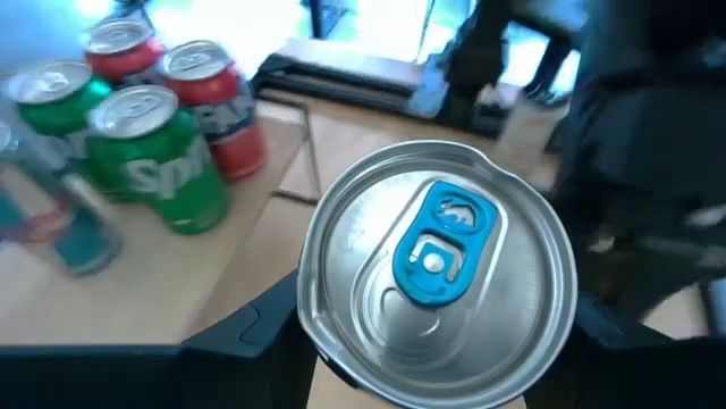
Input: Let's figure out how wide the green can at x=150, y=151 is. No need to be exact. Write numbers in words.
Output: sixty-seven millimetres
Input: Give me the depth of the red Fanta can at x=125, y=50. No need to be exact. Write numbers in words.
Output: two hundred ninety-nine millimetres
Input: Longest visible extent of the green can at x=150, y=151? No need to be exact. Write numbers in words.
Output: one hundred twenty-seven millimetres
